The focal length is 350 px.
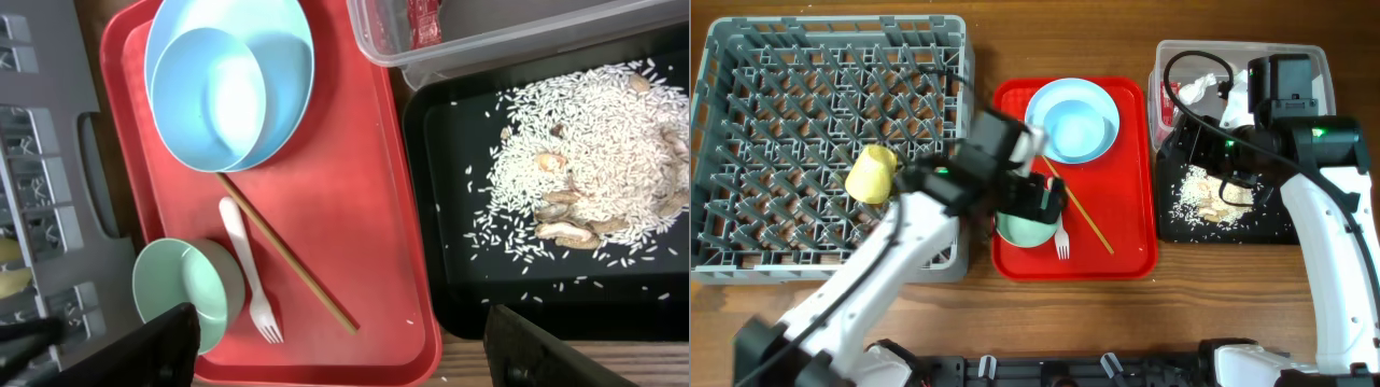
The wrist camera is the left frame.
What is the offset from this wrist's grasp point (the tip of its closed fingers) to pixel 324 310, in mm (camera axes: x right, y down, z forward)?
(-16, 78, 242)

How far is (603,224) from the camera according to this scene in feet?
0.799

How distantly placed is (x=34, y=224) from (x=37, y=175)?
0.050 metres

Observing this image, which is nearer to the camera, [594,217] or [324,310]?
[594,217]

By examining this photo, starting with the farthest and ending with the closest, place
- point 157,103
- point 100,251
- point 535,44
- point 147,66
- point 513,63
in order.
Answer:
point 100,251 → point 147,66 → point 157,103 → point 513,63 → point 535,44

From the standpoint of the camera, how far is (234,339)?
15.01 inches

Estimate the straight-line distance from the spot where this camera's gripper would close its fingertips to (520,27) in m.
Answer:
0.157

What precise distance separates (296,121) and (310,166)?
4.5 centimetres

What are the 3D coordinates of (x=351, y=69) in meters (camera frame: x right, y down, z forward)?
(0.009, -0.105, 0.296)

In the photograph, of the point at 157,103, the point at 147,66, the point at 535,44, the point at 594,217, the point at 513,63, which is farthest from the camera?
the point at 147,66

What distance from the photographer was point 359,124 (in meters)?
0.300

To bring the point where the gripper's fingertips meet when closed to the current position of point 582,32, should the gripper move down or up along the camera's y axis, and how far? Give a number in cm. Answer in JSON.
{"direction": "up", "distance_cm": 12.0}

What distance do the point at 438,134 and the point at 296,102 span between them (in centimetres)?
12.3

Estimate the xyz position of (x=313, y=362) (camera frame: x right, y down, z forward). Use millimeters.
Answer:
(-27, 171, 349)

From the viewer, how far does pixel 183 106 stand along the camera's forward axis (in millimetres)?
331

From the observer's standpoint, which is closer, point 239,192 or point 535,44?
point 535,44

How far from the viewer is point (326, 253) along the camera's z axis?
32.8 cm

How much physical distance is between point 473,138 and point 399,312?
0.162 meters

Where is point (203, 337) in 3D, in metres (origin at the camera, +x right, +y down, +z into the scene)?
(-0.145, 0.151, 0.364)

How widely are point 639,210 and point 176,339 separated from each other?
288 millimetres

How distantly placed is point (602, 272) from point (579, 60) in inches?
5.93

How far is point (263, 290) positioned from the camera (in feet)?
1.165

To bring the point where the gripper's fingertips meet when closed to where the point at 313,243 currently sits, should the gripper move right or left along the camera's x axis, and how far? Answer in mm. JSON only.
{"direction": "left", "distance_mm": 26}

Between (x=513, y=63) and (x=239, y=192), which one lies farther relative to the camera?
(x=239, y=192)

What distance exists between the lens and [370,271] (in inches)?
12.39

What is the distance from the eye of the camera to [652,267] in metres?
0.241

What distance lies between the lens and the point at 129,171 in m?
0.384
